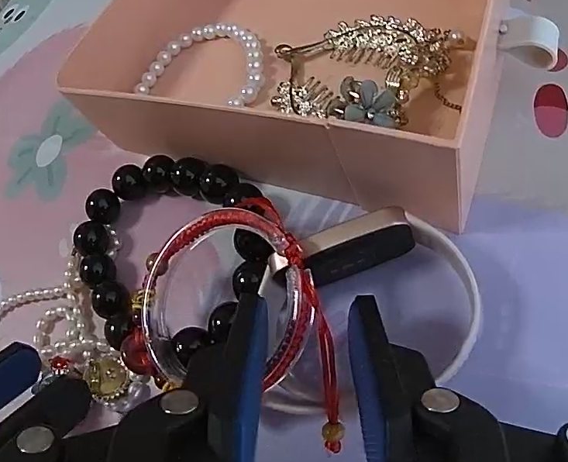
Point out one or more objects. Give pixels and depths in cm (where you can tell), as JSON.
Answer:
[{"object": "pink tray", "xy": [393, 160], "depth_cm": 12.6}, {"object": "red string bracelet", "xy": [222, 299]}]

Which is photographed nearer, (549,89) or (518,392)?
(518,392)

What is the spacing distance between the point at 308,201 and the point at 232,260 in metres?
0.035

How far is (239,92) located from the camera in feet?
0.658

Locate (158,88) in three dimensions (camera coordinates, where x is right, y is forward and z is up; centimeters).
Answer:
(-6.4, 22.8, 7.1)

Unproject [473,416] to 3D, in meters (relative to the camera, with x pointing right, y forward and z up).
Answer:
(0.031, 0.072, -0.032)

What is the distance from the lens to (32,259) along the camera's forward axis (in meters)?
0.213

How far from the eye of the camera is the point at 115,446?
2.63 inches

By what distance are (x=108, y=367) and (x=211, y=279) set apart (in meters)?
0.053

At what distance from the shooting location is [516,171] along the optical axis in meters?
0.150

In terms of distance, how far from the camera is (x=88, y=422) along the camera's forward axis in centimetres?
16.4

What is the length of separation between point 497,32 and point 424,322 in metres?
0.098

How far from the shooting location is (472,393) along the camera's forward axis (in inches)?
4.97

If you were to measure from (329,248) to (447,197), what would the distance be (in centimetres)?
3.7

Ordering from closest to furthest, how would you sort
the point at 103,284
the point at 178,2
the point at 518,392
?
the point at 518,392 < the point at 103,284 < the point at 178,2

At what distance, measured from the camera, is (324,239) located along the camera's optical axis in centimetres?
13.6

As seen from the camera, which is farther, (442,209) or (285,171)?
(285,171)

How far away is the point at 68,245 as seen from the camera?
0.208m
